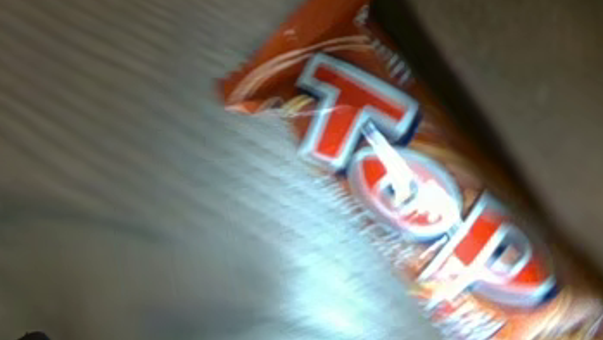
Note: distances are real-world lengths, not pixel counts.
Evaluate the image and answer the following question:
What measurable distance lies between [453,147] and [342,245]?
0.052 metres

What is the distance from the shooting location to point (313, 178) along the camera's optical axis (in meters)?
0.181

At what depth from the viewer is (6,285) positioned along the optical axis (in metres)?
0.224

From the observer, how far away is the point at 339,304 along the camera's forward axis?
192mm

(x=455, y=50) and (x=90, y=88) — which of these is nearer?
(x=455, y=50)

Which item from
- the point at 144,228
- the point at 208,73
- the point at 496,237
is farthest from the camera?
the point at 144,228

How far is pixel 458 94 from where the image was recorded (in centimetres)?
16.3

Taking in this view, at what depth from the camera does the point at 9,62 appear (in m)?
0.196

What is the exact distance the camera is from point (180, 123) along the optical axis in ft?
0.613

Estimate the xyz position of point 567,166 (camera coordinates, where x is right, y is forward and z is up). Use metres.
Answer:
(0.079, 0.161, 0.001)

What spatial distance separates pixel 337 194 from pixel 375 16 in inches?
2.23

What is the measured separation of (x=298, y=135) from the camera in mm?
161

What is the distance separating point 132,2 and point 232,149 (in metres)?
0.056

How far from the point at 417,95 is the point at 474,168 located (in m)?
0.026

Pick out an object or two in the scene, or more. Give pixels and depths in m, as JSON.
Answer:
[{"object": "bar", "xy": [422, 230], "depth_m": 0.159}]

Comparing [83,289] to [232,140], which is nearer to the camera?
[232,140]

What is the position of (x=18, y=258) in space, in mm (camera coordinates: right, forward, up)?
(-108, 218, -34)

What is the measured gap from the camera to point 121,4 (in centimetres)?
18.0
